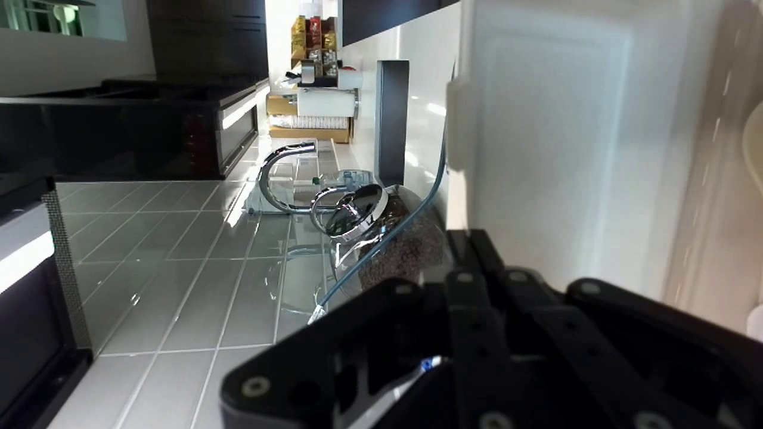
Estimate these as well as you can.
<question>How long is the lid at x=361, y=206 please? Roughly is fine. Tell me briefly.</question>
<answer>12 cm, roughly.</answer>
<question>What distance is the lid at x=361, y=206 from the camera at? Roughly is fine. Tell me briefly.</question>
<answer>Close to 77 cm.</answer>
